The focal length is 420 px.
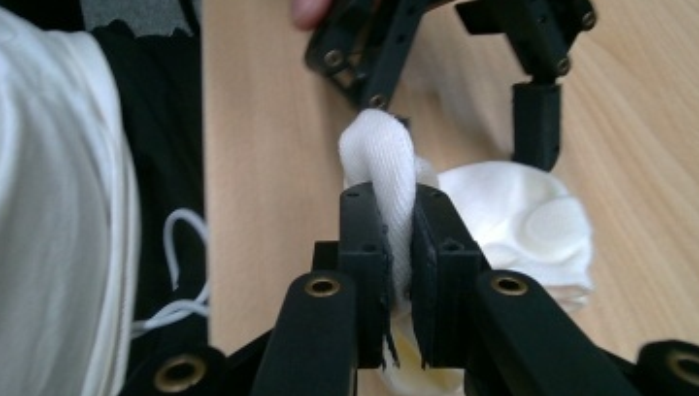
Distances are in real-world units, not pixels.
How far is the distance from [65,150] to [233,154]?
0.238 feet

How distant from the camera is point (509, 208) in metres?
0.170

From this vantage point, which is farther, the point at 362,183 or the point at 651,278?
the point at 651,278

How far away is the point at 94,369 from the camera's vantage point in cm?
17.1

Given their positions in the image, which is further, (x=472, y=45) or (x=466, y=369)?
(x=472, y=45)

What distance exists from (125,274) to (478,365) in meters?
0.171

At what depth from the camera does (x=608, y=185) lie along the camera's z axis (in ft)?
0.697

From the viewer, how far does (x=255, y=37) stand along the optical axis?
22.0 cm

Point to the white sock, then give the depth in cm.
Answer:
(519, 226), 16.6 cm

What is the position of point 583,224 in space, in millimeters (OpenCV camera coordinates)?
(92, 10, 164)

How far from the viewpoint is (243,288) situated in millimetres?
160

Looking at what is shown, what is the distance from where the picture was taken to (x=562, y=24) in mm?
169

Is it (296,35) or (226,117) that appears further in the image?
(296,35)

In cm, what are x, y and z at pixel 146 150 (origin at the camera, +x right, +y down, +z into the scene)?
(-10.6, -2.5, 22.1)

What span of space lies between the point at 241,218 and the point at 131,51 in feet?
0.509

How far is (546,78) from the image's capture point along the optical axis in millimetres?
177

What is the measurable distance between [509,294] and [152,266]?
7.24 inches

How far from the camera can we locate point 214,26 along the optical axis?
0.719 feet
